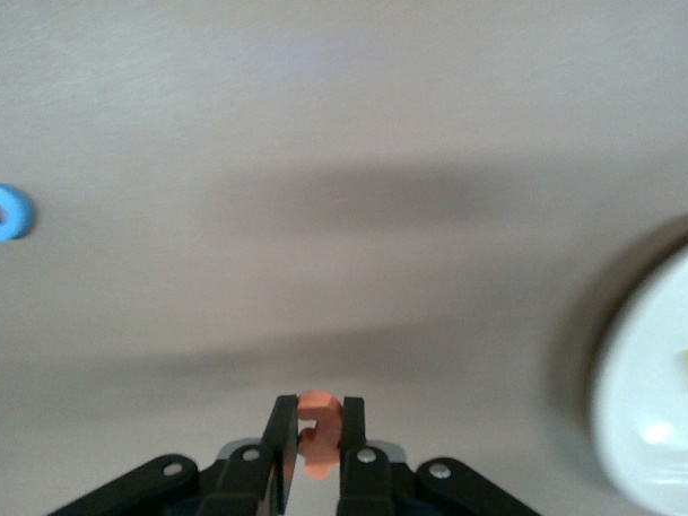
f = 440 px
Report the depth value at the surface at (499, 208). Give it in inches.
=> The surface at (499, 208) lies at roughly 8.6in from the camera.
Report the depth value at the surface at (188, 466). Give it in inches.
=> The surface at (188, 466) lies at roughly 4.4in from the camera.
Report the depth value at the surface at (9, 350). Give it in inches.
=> The surface at (9, 350) lies at roughly 8.5in from the camera.
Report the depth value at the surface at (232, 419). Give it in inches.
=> The surface at (232, 419) lies at roughly 9.4in from the camera.
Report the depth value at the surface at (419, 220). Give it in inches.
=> The surface at (419, 220) lies at roughly 8.5in from the camera.
